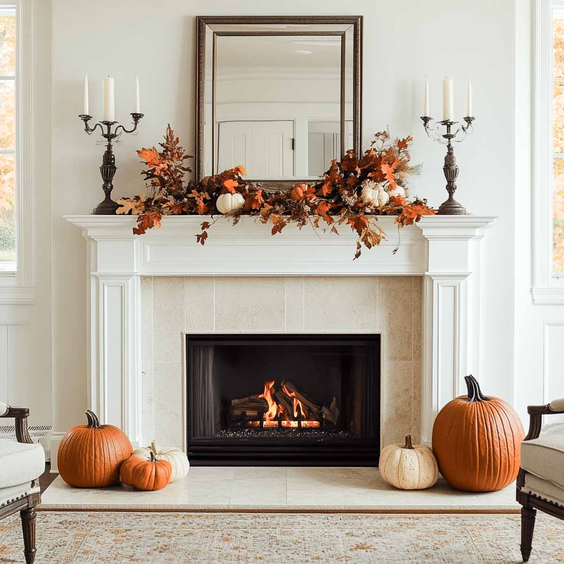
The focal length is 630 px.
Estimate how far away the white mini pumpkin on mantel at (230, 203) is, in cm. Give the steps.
Edges: (215, 203), (244, 203)
Real span ≈ 13.5 cm
Apparent span = 244 − 215 = 29 px
Depth = focal length × real span / apparent span = 630 × 13.5 / 29 = 293.3 cm
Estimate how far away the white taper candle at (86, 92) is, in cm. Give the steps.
Edges: (86, 75), (86, 115)
Real span ≈ 19.7 cm
Apparent span = 115 − 75 = 40 px
Depth = focal length × real span / apparent span = 630 × 19.7 / 40 = 310.3 cm
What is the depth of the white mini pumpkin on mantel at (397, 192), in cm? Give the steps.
Edges: (387, 192), (405, 192)
Real span ≈ 8.5 cm
Apparent span = 405 − 387 = 18 px
Depth = focal length × real span / apparent span = 630 × 8.5 / 18 = 297.5 cm
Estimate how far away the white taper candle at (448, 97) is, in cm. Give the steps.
Edges: (448, 78), (447, 120)
Real span ≈ 20.2 cm
Apparent span = √((448 − 447)² + (120 − 78)²) = 42 px
Depth = focal length × real span / apparent span = 630 × 20.2 / 42 = 303.0 cm
